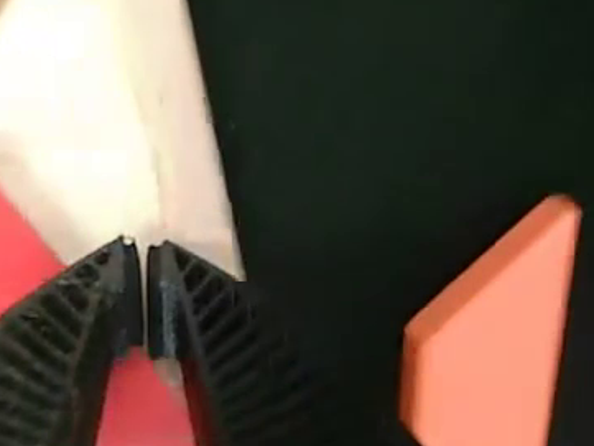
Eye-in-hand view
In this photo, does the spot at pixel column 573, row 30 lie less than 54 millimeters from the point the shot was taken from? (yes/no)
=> No.
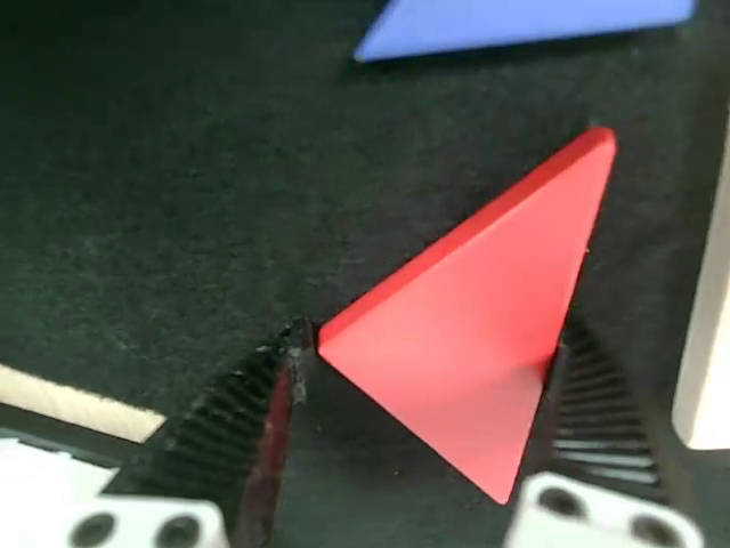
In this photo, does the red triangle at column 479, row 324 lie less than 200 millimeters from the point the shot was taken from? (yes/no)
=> Yes.
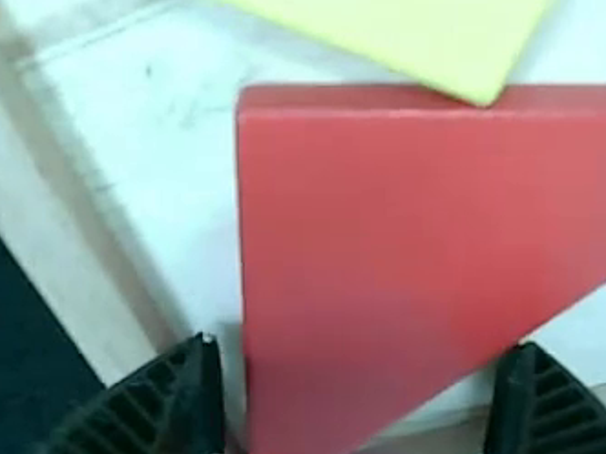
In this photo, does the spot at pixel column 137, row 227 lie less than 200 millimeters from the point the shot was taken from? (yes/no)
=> Yes.
